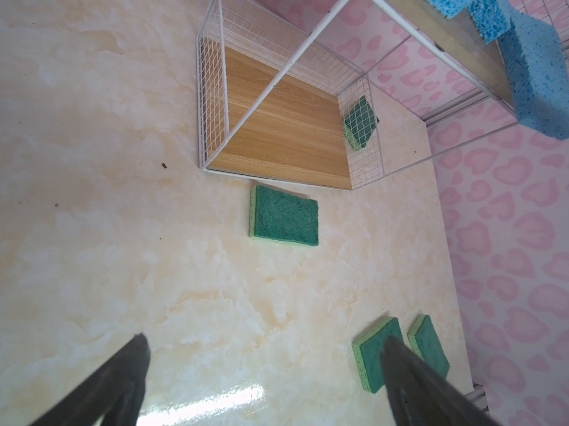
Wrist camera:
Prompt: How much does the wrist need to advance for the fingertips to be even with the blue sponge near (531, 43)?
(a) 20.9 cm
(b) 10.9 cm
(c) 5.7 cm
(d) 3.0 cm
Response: (a)

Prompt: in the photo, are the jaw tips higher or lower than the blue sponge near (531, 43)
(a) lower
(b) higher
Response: (a)

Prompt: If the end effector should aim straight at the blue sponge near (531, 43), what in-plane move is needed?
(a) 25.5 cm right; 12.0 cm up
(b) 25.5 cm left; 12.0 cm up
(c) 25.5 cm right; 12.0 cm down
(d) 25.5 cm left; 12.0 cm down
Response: (a)

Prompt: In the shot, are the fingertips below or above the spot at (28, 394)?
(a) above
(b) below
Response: (a)

